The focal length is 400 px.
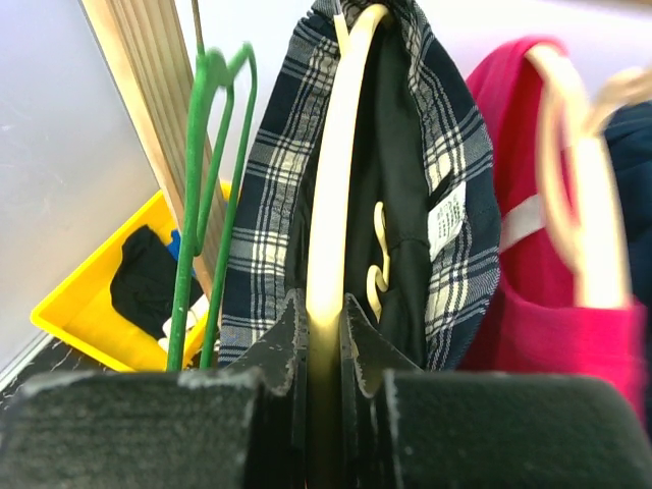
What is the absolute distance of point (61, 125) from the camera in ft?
1.928

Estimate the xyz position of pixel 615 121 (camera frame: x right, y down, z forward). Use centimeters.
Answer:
(19.6, -8.7, 27.1)

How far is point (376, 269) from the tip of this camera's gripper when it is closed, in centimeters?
4.0

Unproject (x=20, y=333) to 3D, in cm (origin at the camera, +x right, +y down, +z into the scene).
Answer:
(-49.0, 13.5, 62.5)

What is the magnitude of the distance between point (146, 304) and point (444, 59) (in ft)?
2.048

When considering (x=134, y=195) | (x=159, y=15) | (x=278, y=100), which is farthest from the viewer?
(x=134, y=195)

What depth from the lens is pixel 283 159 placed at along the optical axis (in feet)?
0.606

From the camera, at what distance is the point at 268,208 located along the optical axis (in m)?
0.184

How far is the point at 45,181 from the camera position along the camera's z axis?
1.959ft

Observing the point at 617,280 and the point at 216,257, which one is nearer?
the point at 617,280

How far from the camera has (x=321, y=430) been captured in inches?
3.87

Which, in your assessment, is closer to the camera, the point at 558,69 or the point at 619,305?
the point at 619,305

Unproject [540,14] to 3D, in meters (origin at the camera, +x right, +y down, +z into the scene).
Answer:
(0.192, -0.214, 0.360)

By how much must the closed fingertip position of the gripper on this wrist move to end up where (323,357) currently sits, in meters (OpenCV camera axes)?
(0.000, 0.010, -0.040)

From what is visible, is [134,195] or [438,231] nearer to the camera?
[438,231]

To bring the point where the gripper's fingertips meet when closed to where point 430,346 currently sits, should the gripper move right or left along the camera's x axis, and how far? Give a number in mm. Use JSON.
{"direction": "right", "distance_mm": 42}

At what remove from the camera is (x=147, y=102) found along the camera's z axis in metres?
0.223

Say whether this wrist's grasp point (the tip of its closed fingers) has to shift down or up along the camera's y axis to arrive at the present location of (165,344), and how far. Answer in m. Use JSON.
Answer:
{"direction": "down", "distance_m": 0.129}

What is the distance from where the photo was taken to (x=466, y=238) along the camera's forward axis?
0.160 m

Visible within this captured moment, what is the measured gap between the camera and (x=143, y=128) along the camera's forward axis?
0.236 metres

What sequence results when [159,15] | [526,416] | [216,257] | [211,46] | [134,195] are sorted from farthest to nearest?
[134,195]
[211,46]
[216,257]
[159,15]
[526,416]

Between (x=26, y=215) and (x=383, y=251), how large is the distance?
0.628m

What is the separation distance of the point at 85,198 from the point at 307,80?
0.637m

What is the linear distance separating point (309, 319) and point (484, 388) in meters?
0.085

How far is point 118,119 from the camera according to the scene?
674 mm
